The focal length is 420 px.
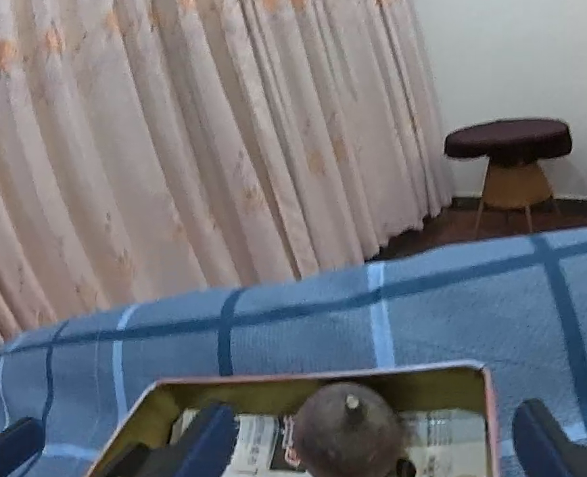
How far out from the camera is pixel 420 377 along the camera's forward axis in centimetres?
17.9

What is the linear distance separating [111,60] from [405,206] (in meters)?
1.616

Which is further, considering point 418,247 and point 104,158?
point 418,247

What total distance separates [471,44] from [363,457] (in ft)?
7.953

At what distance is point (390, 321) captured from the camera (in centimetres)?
22.6

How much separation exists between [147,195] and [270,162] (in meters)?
0.464

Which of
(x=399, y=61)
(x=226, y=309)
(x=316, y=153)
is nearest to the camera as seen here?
(x=226, y=309)

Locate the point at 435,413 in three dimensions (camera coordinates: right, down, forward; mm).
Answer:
(71, 88, 188)

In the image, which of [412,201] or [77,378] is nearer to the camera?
[77,378]

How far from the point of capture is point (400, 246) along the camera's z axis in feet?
6.955

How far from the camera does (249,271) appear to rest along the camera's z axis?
1.498 metres

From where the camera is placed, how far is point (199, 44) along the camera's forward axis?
47.99 inches

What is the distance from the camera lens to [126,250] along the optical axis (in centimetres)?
117.0

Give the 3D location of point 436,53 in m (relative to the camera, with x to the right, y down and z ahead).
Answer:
(0.784, -1.122, 2.173)

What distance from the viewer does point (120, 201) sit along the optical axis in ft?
3.877

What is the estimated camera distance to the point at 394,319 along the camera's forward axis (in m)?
0.225

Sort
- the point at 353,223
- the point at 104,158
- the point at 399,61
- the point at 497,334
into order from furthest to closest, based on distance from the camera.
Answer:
the point at 399,61
the point at 353,223
the point at 104,158
the point at 497,334

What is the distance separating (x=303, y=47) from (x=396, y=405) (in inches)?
65.39

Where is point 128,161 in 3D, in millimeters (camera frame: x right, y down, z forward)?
(-499, -238, 1162)

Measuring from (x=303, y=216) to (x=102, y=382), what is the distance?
4.378ft

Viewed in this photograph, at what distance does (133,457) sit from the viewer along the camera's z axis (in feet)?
0.442

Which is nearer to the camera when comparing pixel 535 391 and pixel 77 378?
pixel 535 391

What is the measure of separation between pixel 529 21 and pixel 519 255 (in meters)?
2.238
